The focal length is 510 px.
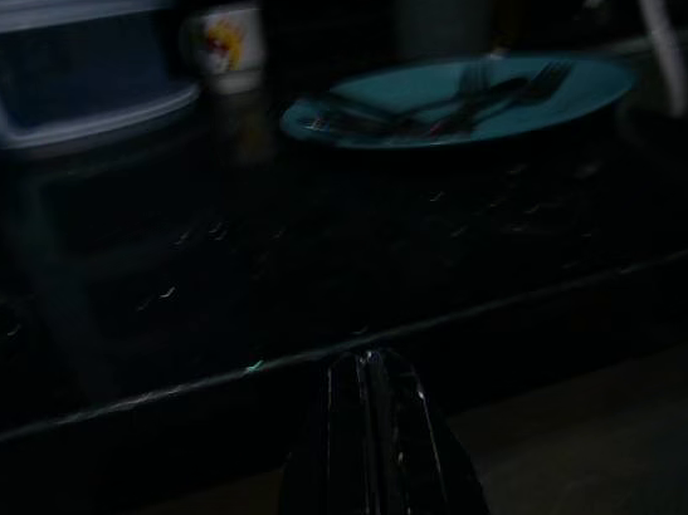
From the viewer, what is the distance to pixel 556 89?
35.2 centimetres

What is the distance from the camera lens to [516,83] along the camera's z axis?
14.93 inches

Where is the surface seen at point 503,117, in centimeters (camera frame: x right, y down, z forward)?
(10.4, -9.1, 33.7)

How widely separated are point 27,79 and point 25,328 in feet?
1.074

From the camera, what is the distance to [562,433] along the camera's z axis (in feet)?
0.825

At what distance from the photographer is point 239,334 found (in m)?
0.167

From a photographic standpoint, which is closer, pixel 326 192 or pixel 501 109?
pixel 326 192

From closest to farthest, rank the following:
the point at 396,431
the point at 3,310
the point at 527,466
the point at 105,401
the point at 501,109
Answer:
1. the point at 396,431
2. the point at 105,401
3. the point at 3,310
4. the point at 527,466
5. the point at 501,109

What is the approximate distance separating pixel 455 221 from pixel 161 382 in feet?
0.443

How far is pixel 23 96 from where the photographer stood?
1.392 feet

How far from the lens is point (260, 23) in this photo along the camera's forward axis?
57.6 cm

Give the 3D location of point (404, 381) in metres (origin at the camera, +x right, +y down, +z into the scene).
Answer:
(0.011, 0.023, 0.093)

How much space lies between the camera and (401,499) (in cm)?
7.0

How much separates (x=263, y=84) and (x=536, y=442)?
1.617 feet

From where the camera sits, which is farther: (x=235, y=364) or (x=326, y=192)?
(x=326, y=192)

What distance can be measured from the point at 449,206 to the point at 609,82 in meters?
0.163

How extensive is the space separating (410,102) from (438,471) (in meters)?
0.373

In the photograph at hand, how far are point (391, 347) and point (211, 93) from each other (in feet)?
1.670

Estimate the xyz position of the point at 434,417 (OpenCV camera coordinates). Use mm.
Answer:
(15, 27, 84)

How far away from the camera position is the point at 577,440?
0.257 meters

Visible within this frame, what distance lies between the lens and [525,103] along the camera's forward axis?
35.1cm

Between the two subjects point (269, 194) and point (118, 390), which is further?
point (269, 194)

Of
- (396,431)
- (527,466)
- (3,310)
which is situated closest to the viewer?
(396,431)
